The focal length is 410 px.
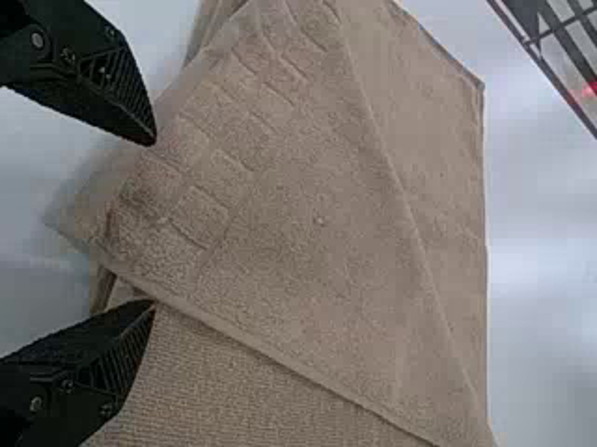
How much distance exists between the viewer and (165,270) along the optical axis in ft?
0.663

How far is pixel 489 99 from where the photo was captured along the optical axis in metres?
0.501

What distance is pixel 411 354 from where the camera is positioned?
0.292 metres

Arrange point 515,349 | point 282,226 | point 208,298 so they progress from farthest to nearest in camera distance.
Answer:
point 515,349 → point 282,226 → point 208,298

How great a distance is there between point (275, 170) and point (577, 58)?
16.441 ft

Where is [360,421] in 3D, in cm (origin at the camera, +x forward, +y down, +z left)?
(25.7, 12.7, -4.0)

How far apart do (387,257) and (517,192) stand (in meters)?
0.297

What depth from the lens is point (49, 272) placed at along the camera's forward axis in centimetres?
18.3

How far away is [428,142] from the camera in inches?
15.17

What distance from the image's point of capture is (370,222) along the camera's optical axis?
0.294m

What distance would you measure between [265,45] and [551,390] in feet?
1.533

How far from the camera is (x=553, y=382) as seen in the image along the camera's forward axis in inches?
17.81

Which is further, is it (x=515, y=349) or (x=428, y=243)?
(x=515, y=349)

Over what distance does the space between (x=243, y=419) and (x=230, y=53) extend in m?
0.215

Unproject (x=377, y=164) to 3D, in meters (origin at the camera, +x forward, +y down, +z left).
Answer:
(0.311, -0.045, -0.061)

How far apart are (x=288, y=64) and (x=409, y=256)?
0.167 metres

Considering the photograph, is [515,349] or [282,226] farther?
[515,349]

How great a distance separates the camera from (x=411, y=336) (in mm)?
296

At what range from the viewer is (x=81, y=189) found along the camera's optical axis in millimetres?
199

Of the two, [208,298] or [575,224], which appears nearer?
[208,298]

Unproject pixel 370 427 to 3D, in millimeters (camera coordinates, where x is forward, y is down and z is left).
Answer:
(261, 133, -47)

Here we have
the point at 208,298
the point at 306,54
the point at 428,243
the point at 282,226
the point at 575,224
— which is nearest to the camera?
the point at 208,298

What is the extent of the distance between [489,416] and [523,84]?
0.464 meters
